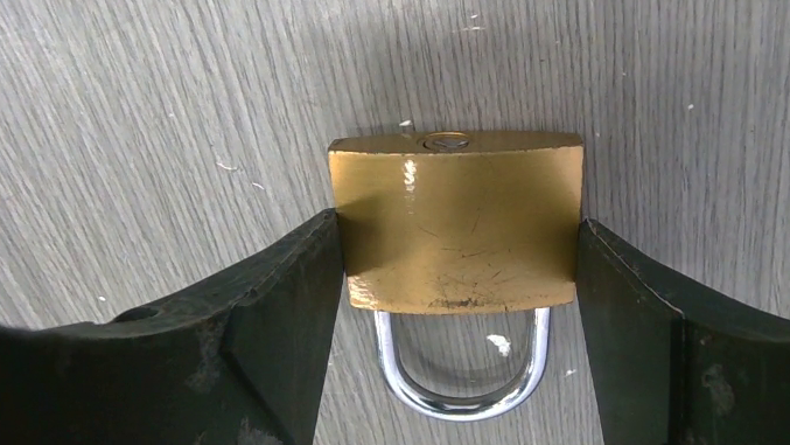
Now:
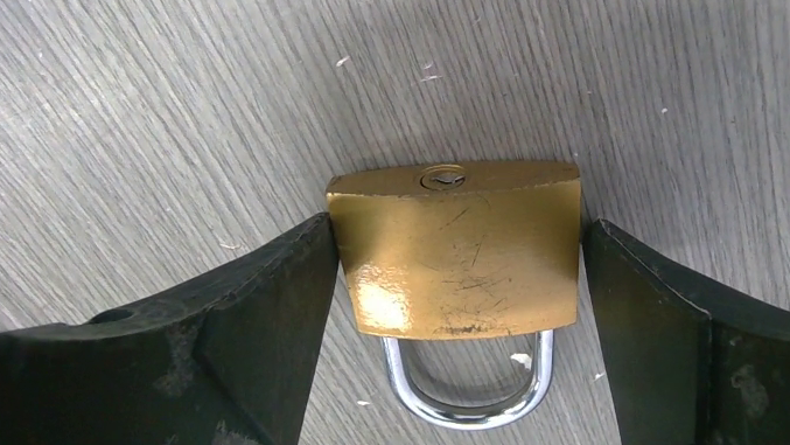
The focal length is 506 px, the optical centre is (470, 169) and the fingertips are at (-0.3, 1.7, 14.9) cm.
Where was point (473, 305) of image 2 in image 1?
[470, 276]
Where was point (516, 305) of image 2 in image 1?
[514, 278]
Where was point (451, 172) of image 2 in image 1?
[454, 138]
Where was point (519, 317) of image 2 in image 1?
[517, 291]
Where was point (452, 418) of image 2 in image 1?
[441, 408]
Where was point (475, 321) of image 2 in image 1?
[472, 294]
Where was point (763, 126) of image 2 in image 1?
[779, 141]
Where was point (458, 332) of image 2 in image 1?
[453, 306]
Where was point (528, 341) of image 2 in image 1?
[524, 322]
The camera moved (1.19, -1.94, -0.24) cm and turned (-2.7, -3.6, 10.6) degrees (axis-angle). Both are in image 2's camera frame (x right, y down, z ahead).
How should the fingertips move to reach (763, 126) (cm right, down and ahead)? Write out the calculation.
In image 1: (779, 141)
Lens distortion: small
Corrected for the turn = (779, 141) rotated by (2.7, 3.6, -10.6) degrees = (813, 53)
Disparity in y = 53 - 126 = -73 px
Pixels from centre = 53 - 169 = -116 px
Depth = (focal length * move down - pixels from centre * move ahead) / disparity = (506 * (-1.94) - (-116) * (-0.24)) / (-73) = (-981.64 - 27.84) / (-73) = -1009.48 / (-73) = 13.8 cm
Right of the camera = (x - centre x) * depth / focal length = (763 - 470) * 13.8 / 506 = 8.0 cm
Down from the camera = (y - centre y) * depth / focal length = (126 - 169) * 13.8 / 506 = -1.2 cm
From the fingertips = (right, down, depth) - fingertips = (8.0, -1.2, 13.8) - (-0.3, 1.7, 14.9) = (8.3, -2.9, -1.1) cm
Would closing now pinch that exact spot? no
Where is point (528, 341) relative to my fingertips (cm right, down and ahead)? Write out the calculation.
In image 1: (524, 322)
Lens distortion: small
Corrected for the turn = (524, 322) rotated by (2.7, 3.6, -10.6) degrees = (580, 283)
Disparity in y = 283 - 341 = -58 px
Pixels from centre = 283 - 169 = 114 px
Depth = (focal length * move down - pixels from centre * move ahead) / disparity = (506 * (-1.94) - 114 * (-0.24)) / (-58) = (-981.64 - (-27.36)) / (-58) = -954.28 / (-58) = 16.5 cm
Right of the camera = (x - centre x) * depth / focal length = (528 - 470) * 16.5 / 506 = 1.9 cm
Down from the camera = (y - centre y) * depth / focal length = (341 - 169) * 16.5 / 506 = 5.6 cm
From the fingertips = (right, down, depth) - fingertips = (1.9, 5.6, 16.5) - (-0.3, 1.7, 14.9) = (2.2, 3.9, 1.6) cm
Would closing now pinch that exact spot? no
